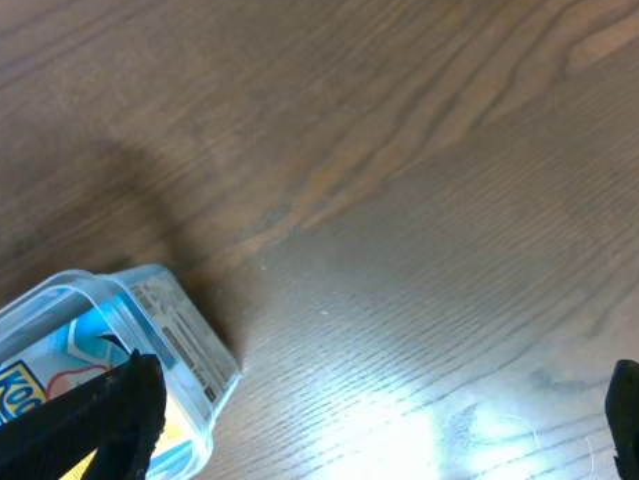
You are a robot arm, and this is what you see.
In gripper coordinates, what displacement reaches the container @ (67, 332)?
left by 0.222 m, down by 0.122 m, forward by 0.178 m
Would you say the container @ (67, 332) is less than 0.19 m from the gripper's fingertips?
no
